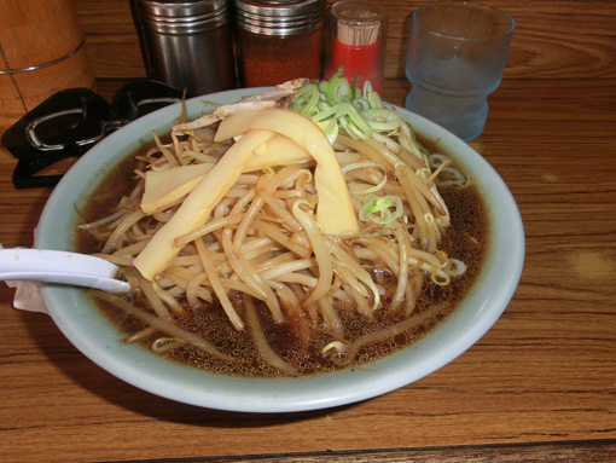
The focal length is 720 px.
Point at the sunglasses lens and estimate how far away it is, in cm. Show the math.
Pixel: (62, 129)
Edges: (28, 133), (100, 126)
Apparent size = √((100 - 28)² + (133 - 126)²) = 72 px
Physical size ≈ 5.1 cm
Depth = focal length × physical size / apparent size = 720 × 5.1 / 72 = 51.0 cm
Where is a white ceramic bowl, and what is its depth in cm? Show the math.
Pixel: (303, 387)
Edges: (42, 285), (510, 296)
Apparent size = √((510 - 42)² + (296 - 285)²) = 468 px
Physical size ≈ 20.4 cm
Depth = focal length × physical size / apparent size = 720 × 20.4 / 468 = 31.4 cm
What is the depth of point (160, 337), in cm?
32.8
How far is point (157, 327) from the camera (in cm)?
33.5
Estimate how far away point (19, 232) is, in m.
0.449
